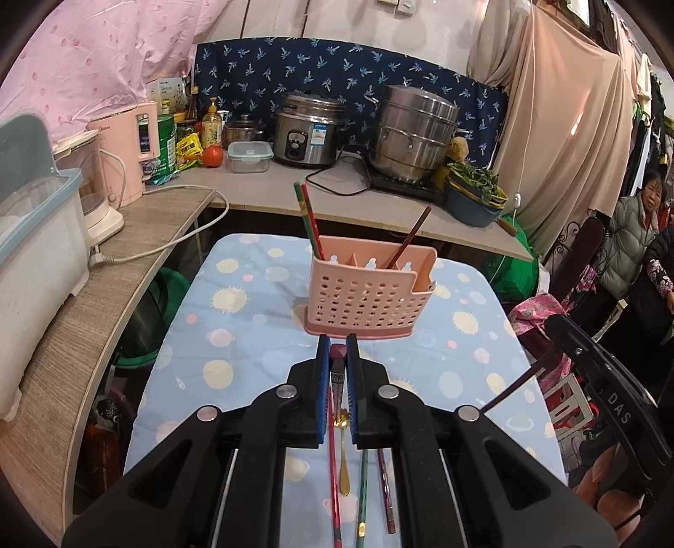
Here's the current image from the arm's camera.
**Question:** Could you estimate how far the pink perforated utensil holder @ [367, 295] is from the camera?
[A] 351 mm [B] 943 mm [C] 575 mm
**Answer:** [A] 351 mm

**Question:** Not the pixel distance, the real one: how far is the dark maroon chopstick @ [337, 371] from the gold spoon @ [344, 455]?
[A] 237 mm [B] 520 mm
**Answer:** [A] 237 mm

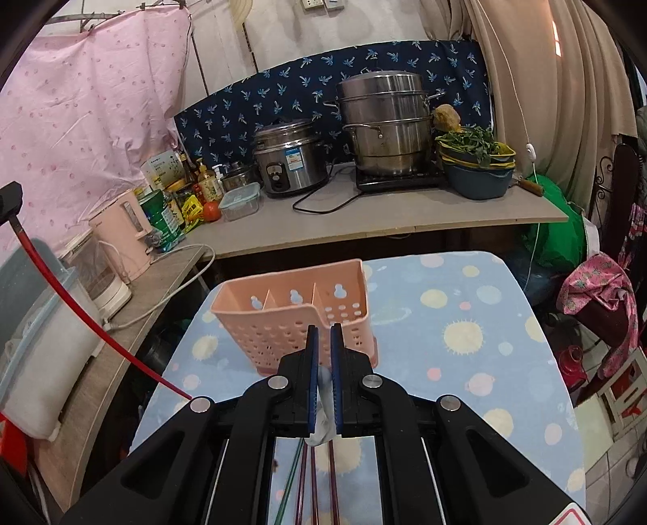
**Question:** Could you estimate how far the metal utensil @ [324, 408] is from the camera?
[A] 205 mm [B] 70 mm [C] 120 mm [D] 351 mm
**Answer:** [C] 120 mm

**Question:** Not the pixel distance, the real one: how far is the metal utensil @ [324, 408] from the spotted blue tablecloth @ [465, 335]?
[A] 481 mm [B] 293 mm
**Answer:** [B] 293 mm

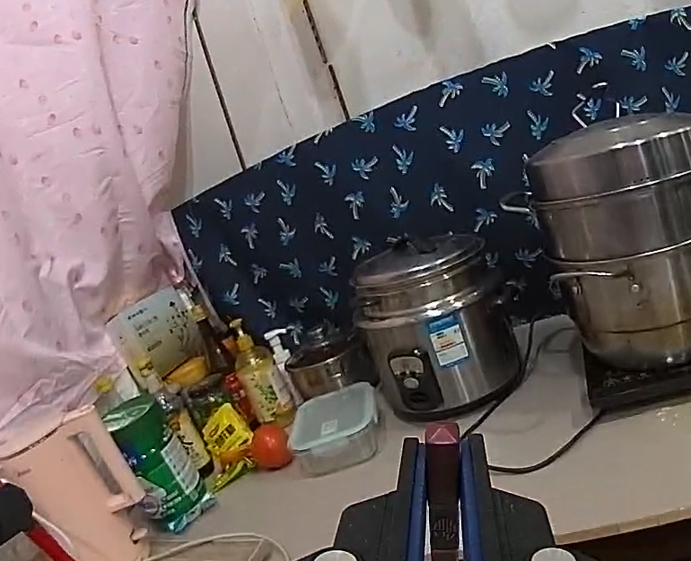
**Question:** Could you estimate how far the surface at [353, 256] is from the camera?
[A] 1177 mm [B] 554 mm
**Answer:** [A] 1177 mm

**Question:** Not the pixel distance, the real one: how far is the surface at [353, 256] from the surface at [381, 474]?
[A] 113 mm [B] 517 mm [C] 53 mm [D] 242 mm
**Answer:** [B] 517 mm

